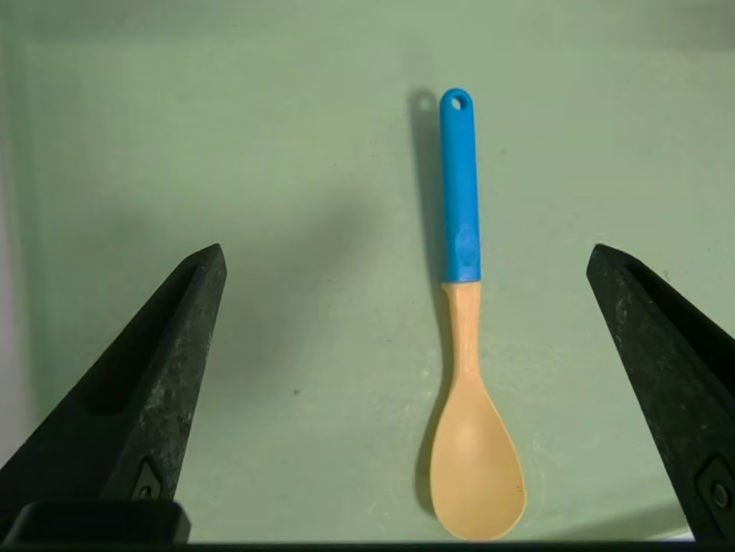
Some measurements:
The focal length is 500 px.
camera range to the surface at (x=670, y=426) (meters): 0.090
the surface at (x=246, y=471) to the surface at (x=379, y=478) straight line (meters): 0.054
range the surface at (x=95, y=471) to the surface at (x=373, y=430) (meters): 0.150
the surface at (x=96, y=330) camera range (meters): 0.181
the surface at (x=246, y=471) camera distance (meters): 0.191
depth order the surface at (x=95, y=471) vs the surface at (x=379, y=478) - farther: surface at (x=379, y=478)
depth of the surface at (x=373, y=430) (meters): 0.204
